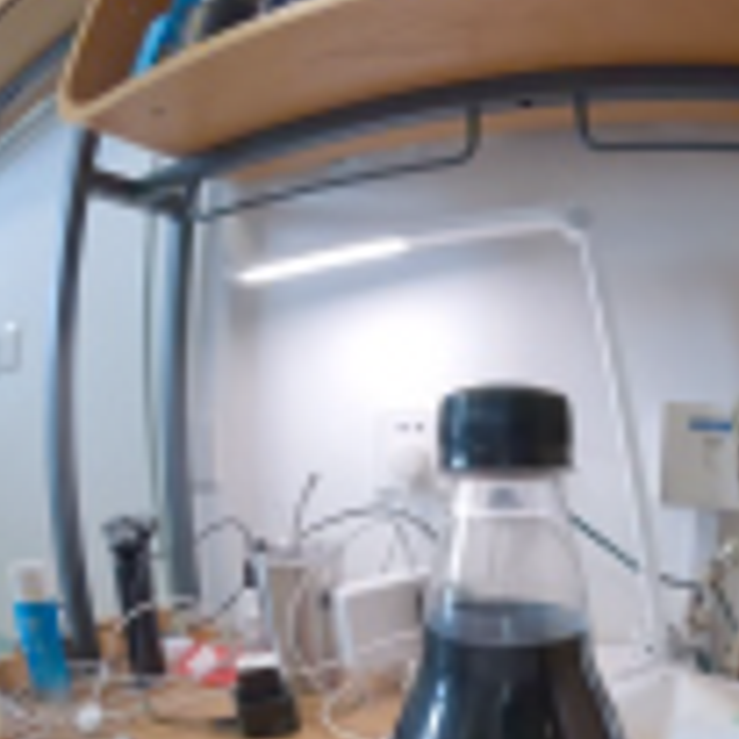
1. Work out how far the spot at pixel (104, 197) is from the camera's viewpoint. Report lengths in centimeters. A rough figure will do.
65 cm
2. At which pixel can you see the shelves, and how far away, in centimeters? Not visible? Then just say "None".
(491, 39), 43 cm
3. What's the distance from my viewpoint to the spot at pixel (175, 613) (centimeters)? A rough figure will do.
70 cm
4. Point to the shelf. Not visible? Then just say "None".
(548, 32)
